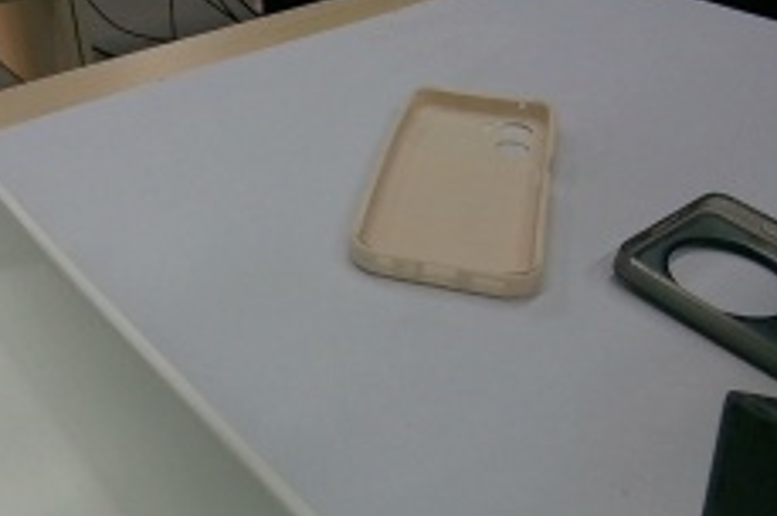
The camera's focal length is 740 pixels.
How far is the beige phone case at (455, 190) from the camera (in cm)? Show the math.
True span ≈ 8.4 cm
Edge pixels: (374, 179), (549, 204)
Span in the image = √((549 − 374)² + (204 − 179)²) = 177 px
Distance = focal length × true span ÷ span in the image = 740 × 8.4 ÷ 177 = 35.1 cm
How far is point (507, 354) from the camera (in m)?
0.28
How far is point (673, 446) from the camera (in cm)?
24.7
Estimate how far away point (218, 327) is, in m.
0.29
